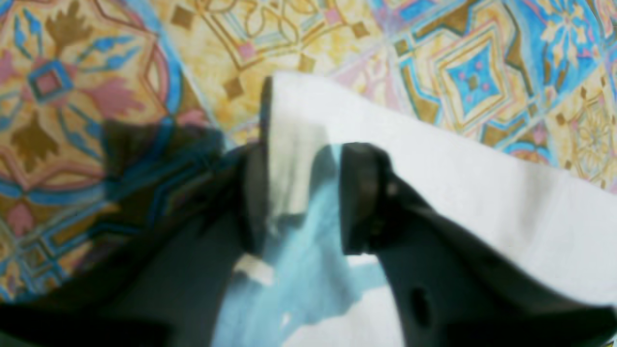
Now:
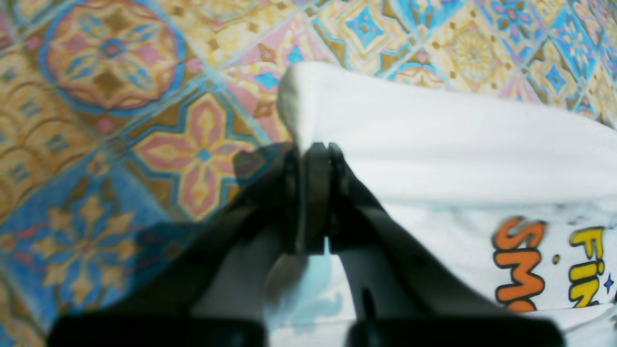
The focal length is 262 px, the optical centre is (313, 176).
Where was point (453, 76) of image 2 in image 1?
[568, 167]
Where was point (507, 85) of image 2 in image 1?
[616, 183]
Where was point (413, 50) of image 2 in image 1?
[530, 124]
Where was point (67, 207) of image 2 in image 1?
out of view
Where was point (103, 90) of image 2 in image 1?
out of view
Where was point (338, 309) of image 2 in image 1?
out of view
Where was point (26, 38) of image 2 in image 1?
out of view
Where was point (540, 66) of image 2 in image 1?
out of view
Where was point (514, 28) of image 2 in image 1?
out of view
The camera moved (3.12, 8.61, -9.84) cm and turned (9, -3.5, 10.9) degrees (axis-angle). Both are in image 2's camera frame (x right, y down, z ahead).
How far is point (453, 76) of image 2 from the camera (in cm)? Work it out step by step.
Same point in image 1: (568, 167)
Lens distortion: small
Without the rotation = (568, 167) rotated by (-9, 3.5, -10.9) degrees = (596, 156)
Shift in x = 596 - 453 = 143 px
Pixels from centre = 596 - 313 = 283 px
Depth = (focal length * move right - pixels from centre * move ahead) / shift = (262 * 3.12 - 283 * (-9.84)) / 143 = (817.44 - (-2784.72)) / 143 = 3602.16 / 143 = 25.2 cm
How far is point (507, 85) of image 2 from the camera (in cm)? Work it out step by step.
Same point in image 1: (616, 183)
Lens distortion: too large to triangulate
Estimated depth ≈ 27.3 cm
